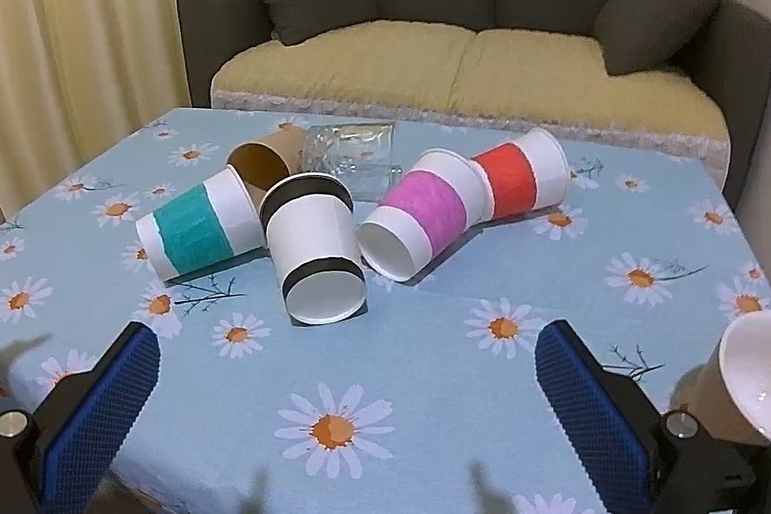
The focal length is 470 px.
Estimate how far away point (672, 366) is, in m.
0.24
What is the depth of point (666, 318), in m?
0.28
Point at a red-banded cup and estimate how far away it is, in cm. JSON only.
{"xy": [519, 172], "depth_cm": 36.9}
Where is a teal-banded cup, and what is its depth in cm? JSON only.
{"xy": [196, 233], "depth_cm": 33.9}
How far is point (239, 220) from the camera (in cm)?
34.6
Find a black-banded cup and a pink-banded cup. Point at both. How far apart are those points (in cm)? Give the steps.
Black-banded cup: pixel (315, 257), depth ≈ 29.1 cm
Pink-banded cup: pixel (420, 216), depth ≈ 32.5 cm
Difference across the image ≈ 7.5 cm
Depth difference = 32.5 - 29.1 = 3.4 cm
Total distance = √(difference across the image² + depth difference²) = √(7.5² + 3.4²) = 8.2 cm
